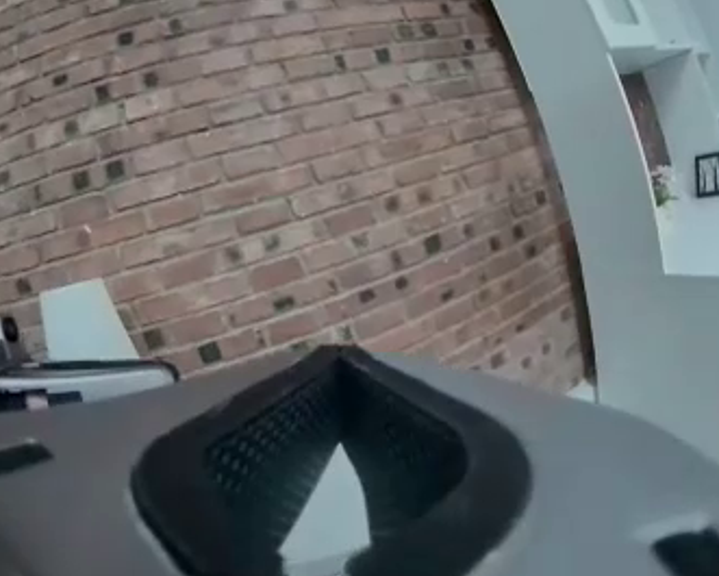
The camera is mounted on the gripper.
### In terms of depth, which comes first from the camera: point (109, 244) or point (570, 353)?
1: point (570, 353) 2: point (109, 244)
2

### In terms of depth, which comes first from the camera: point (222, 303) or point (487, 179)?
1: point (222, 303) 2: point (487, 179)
1

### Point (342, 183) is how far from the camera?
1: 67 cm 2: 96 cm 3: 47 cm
1

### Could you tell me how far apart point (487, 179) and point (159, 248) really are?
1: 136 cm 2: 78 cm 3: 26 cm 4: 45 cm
2

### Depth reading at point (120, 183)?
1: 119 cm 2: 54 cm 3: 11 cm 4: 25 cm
2

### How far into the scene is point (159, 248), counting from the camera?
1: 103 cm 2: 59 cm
2

